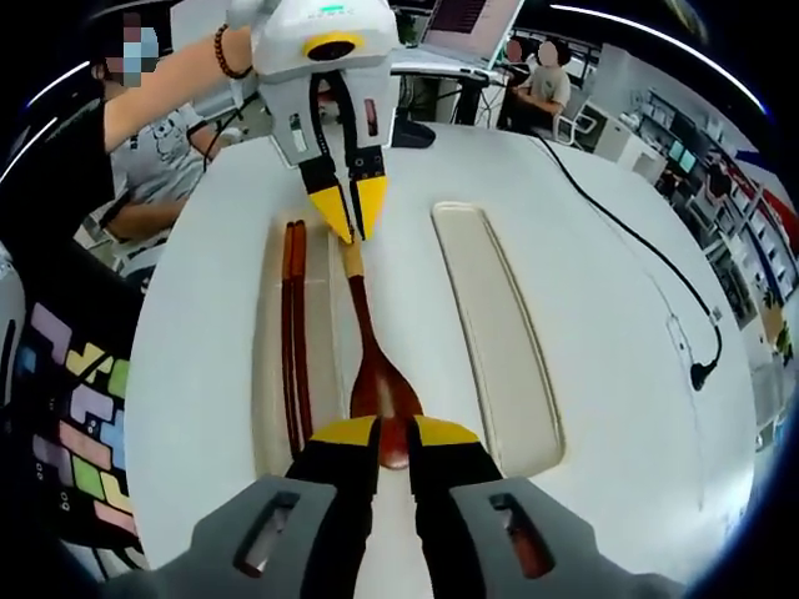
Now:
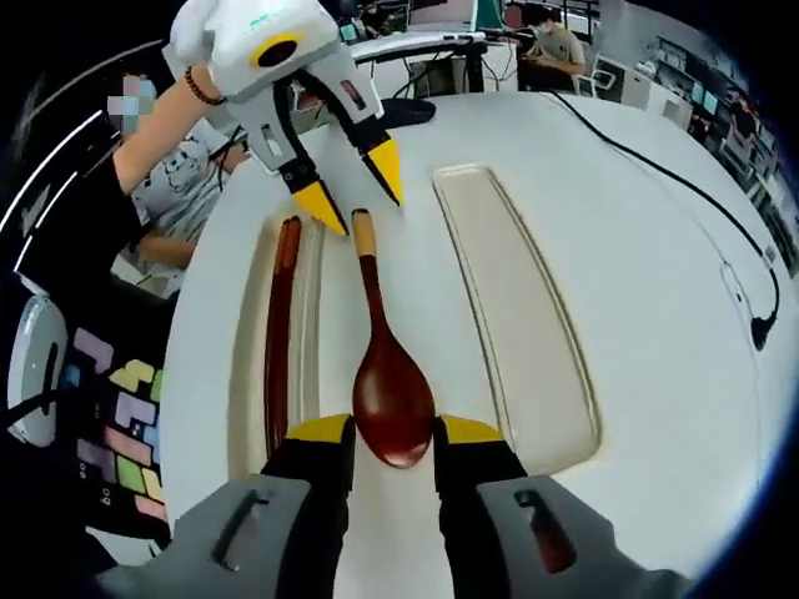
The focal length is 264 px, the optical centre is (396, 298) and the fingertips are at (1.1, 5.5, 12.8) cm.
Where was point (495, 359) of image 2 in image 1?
[484, 382]
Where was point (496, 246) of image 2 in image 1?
[485, 283]
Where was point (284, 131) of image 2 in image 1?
[312, 126]
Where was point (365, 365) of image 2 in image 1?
[359, 379]
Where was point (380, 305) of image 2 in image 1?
[369, 324]
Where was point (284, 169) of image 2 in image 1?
[304, 165]
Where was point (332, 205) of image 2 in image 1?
[346, 214]
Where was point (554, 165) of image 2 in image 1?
[538, 215]
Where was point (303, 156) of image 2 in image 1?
[327, 157]
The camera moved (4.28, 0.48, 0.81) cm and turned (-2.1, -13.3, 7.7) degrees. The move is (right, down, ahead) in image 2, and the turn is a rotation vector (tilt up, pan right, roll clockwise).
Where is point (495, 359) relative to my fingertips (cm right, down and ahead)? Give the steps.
In image 1: (484, 382)
Lens distortion: small
Corrected for the turn = (484, 382) rotated by (2.1, 13.3, -7.7) degrees = (569, 363)
Parallax in x = 569 - 495 = 74 px
Pixels from centre = 569 - 396 = 173 px
Depth = (focal length · move right - pixels from centre · move ahead) / parallax = (264 · 4.28 - 173 · 0.81) / 74 = (1129.92 - 140.13) / 74 = 989.79 / 74 = 13.4 cm
Right of the camera ≈ 5.4 cm
Down from the camera ≈ 3.3 cm
Offset = (right, down, depth) - fingertips = (5.4, 3.3, 13.4) - (1.1, 5.5, 12.8) = (4.3, -2.2, 0.6) cm
Between the fingers? no
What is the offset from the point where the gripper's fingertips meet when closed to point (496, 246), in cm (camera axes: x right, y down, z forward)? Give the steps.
In image 1: (485, 283)
Lens distortion: small
Corrected for the turn = (485, 283) rotated by (2.1, 13.3, -7.7) degrees = (557, 253)
Parallax in x = 557 - 496 = 61 px
Pixels from centre = 557 - 396 = 161 px
Depth = (focal length · move right - pixels from centre · move ahead) / parallax = (264 · 4.28 - 161 · 0.81) / 61 = (1129.92 - 130.41) / 61 = 999.51 / 61 = 16.4 cm
Right of the camera ≈ 6.6 cm
Down from the camera ≈ -3.5 cm
Offset = (right, down, depth) - fingertips = (6.6, -3.5, 16.4) - (1.1, 5.5, 12.8) = (5.5, -9.0, 3.6) cm
Between the fingers? no
